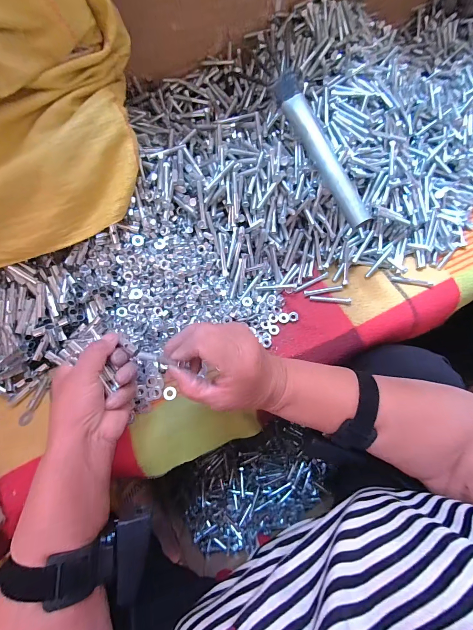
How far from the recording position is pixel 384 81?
1.322 ft

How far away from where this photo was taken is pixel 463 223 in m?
0.453

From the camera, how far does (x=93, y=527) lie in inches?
9.96

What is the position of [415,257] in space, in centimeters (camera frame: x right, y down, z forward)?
(27.9, -8.9, 44.1)

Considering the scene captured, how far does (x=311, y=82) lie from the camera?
413mm

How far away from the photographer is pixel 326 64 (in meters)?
0.410

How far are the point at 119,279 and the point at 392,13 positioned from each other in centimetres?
69.5

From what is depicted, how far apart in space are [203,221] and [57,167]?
0.165 m

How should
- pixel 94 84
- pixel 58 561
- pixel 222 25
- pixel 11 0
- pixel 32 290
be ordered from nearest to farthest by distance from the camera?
pixel 58 561
pixel 11 0
pixel 94 84
pixel 32 290
pixel 222 25

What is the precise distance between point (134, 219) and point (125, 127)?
3.85 inches

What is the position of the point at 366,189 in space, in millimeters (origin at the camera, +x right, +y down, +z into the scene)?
(189, -182, 410)

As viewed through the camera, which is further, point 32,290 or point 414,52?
point 414,52

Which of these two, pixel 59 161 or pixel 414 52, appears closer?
pixel 59 161

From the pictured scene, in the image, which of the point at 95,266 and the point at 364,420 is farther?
the point at 95,266

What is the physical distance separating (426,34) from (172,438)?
0.831 m

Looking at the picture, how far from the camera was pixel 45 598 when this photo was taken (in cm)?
21.6

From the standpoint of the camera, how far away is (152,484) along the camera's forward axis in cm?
64.7

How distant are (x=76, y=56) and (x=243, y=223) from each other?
0.799 feet

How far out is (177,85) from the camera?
43.1cm

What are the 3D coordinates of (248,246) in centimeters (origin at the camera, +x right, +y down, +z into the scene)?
(1.6, -9.6, 39.6)

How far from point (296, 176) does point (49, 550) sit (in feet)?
1.514

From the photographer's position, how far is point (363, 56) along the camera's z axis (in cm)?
40.6

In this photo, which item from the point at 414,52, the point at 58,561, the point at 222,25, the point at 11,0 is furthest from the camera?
the point at 414,52
